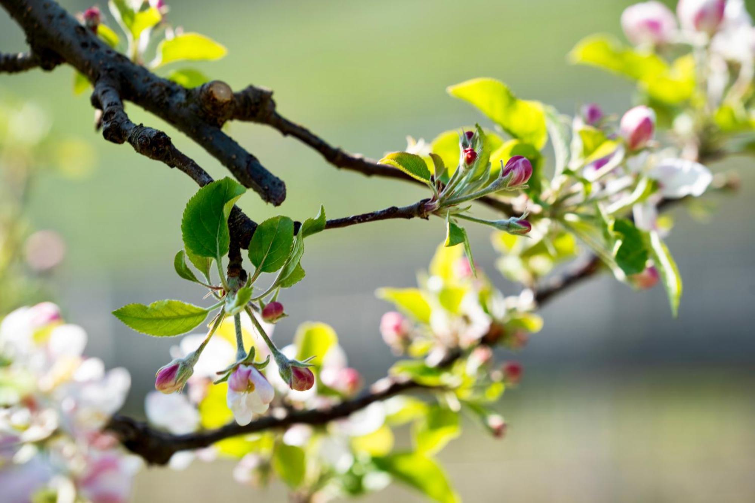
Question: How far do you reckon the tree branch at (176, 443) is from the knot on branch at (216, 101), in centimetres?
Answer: It comes to 13 centimetres.

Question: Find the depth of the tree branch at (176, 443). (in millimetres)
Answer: That's 393 millimetres.

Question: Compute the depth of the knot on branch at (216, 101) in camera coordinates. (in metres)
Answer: 0.34 metres or so.

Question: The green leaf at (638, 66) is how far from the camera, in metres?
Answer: About 0.52 metres from the camera.

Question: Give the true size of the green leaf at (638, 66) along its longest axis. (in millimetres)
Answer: Best guess, 56 millimetres.

